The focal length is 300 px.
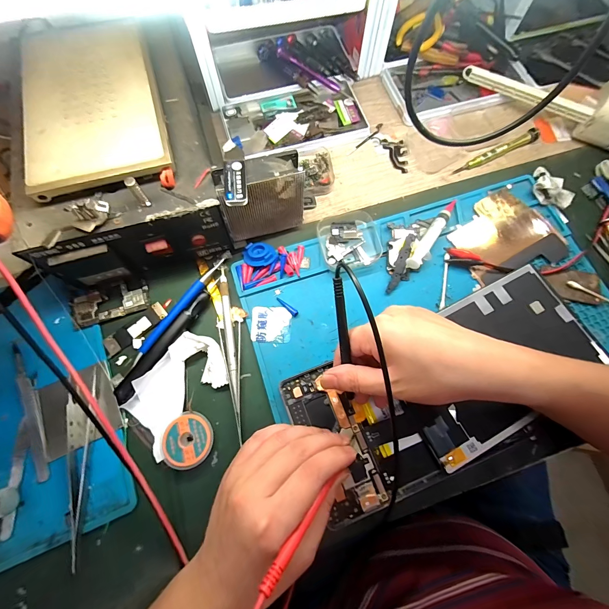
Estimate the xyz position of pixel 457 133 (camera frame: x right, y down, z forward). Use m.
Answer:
(0.198, -0.221, 0.383)

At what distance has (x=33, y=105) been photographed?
0.246 meters

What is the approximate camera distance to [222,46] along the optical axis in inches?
16.15

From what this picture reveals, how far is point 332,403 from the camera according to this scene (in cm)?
27.6

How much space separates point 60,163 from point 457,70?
1.584 ft

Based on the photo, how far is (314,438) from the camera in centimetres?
23.5

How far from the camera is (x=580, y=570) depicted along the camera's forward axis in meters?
0.866

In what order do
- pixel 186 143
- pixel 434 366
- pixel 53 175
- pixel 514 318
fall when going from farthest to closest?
pixel 514 318
pixel 186 143
pixel 53 175
pixel 434 366

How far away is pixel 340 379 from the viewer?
24.0 centimetres

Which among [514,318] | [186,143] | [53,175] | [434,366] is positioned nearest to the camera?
[434,366]

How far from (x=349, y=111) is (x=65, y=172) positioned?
0.328 meters

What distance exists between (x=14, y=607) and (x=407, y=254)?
0.448 m

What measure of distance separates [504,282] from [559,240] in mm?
92

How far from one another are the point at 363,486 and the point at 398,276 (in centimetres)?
20.2

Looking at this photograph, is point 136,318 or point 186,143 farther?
point 136,318

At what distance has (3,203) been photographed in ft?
0.579

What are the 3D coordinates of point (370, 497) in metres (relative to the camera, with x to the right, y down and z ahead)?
(0.055, 0.163, 0.250)

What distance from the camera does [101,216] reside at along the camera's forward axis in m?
0.237

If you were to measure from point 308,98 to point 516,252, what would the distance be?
0.328 meters

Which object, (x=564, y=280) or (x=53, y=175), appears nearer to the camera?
(x=53, y=175)

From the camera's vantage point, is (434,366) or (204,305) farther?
(204,305)

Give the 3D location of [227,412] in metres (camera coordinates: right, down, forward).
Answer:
(-0.073, 0.104, 0.284)

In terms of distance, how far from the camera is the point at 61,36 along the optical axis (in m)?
0.274
